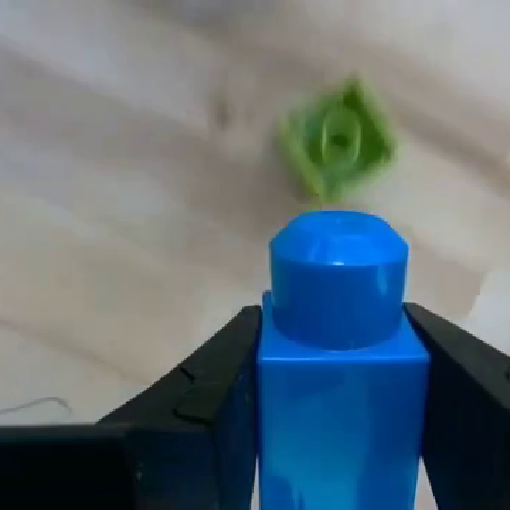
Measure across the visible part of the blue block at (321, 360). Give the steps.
Real size: about 3.0 cm
Edges: (258, 360), (428, 360)
Size in the image = 428 - 258 = 170 px
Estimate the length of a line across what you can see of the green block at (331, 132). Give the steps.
Real size: about 3.0 cm
Edges: (312, 102), (361, 180)
Size in the image = sqrt((361 - 312)^2 + (180 - 102)^2) = 92 px
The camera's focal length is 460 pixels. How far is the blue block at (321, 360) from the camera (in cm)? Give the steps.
Distance from the camera = focal length * real size / size in the image = 460 * 3.0 / 170 = 8.1 cm
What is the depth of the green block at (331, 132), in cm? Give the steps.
Distance from the camera = focal length * real size / size in the image = 460 * 3.0 / 92 = 15.0 cm
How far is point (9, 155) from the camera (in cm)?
15.7
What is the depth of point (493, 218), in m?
0.190
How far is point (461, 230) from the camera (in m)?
0.188
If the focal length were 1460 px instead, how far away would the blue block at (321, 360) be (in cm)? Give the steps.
Distance from the camera = focal length * real size / size in the image = 1460 * 3.0 / 170 = 25.8 cm
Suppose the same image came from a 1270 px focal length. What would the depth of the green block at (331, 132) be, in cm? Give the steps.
Distance from the camera = focal length * real size / size in the image = 1270 * 3.0 / 92 = 41.4 cm
